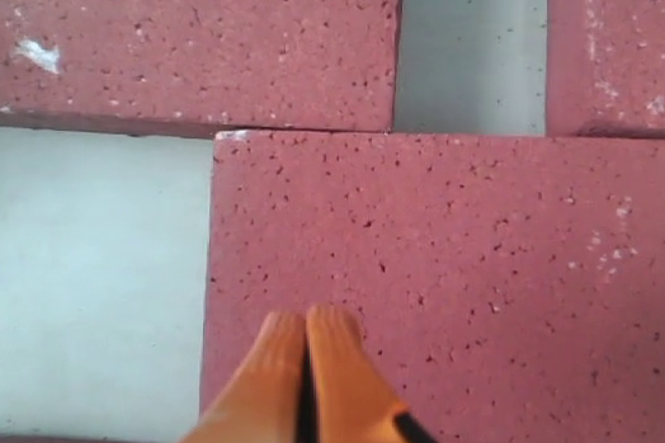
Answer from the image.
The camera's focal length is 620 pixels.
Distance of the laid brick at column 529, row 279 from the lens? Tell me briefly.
Along the camera's viewing axis, the laid brick at column 529, row 279 is 187 mm out.
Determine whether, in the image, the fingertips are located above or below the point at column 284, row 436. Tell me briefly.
In the image, the fingertips are above the point at column 284, row 436.
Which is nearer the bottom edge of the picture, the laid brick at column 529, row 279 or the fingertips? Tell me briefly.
The fingertips are nearer the bottom of the picture than the laid brick at column 529, row 279.
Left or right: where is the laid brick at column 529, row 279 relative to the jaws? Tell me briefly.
Measured against the claw, the laid brick at column 529, row 279 lies right.
